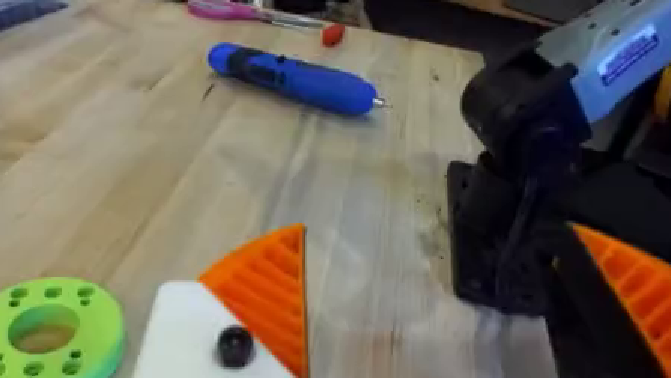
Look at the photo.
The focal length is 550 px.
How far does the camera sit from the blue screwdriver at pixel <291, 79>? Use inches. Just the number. 24.8
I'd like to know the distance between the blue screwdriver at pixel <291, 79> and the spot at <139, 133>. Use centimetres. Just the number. 18.5
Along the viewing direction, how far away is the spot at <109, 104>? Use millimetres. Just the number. 568
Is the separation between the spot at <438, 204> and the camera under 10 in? nope
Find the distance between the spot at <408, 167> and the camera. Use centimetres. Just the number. 57.3
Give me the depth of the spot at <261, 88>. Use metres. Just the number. 0.669
